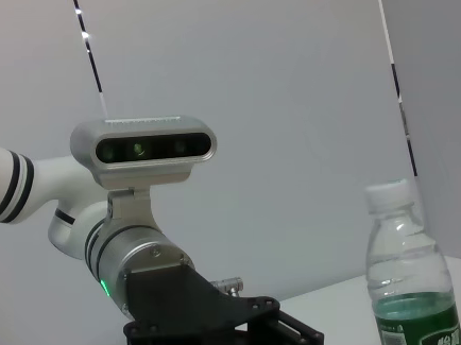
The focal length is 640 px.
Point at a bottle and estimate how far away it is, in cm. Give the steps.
Location: (419, 310)
Endpoints: (373, 310), (454, 293)
Size in pixels = sqrt((454 - 373)^2 + (310 - 293)^2) = 83 px
True size: about 5.9 cm
Distance = focal length * true size / size in pixels = 640 * 5.9 / 83 = 45.5 cm
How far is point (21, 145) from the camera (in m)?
0.834
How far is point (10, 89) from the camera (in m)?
0.826
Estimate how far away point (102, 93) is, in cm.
85.4
